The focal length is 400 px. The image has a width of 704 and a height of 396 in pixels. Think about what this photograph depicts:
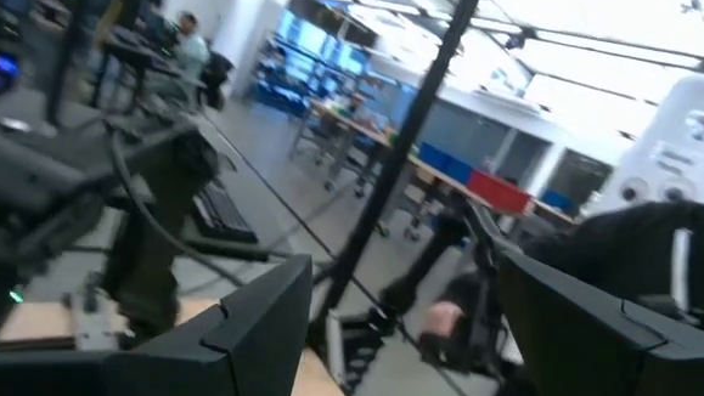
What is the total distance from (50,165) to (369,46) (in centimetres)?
536.5

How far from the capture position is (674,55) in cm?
233.3

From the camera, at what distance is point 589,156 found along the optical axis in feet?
14.100

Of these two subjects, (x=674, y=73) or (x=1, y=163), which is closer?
(x=1, y=163)

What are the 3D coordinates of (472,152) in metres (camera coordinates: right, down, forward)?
(1.532, -0.580, 4.945)

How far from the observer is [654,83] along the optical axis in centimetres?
386.3

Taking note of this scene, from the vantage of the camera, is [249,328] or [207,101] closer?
[249,328]

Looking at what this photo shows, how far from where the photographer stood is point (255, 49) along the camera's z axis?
5400mm

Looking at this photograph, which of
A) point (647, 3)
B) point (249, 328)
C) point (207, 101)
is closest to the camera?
point (249, 328)

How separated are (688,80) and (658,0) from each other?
1.134m

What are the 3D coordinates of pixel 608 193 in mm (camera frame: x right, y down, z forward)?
(1794, -30, 2667)

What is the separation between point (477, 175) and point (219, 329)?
3.827 meters

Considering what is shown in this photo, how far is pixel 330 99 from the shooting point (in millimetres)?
5439

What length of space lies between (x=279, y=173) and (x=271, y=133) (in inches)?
29.13

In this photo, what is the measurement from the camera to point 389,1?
4.667m

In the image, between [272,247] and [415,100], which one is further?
[272,247]

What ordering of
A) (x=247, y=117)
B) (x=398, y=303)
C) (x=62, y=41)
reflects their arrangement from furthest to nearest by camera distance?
(x=247, y=117) > (x=398, y=303) > (x=62, y=41)

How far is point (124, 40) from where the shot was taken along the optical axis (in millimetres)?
3056

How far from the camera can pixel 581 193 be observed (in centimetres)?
426.2

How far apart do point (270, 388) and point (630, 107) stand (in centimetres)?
509.6

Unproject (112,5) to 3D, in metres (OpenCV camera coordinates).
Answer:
(-1.825, -1.471, 3.036)

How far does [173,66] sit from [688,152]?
417.4 cm

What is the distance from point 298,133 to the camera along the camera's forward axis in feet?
18.404
